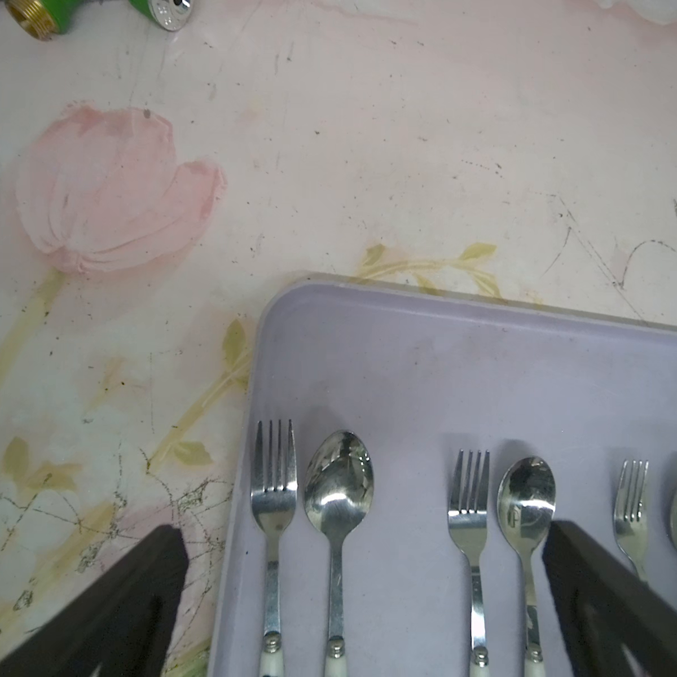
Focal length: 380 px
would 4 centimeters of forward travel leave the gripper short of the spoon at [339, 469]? Yep
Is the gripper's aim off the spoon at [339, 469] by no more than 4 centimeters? Nope
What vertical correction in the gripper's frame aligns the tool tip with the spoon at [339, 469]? Down 5.7 centimeters
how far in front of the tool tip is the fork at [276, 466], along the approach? 9.0 centimeters
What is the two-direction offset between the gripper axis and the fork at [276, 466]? Left 4.9 centimeters and down 6.6 centimeters
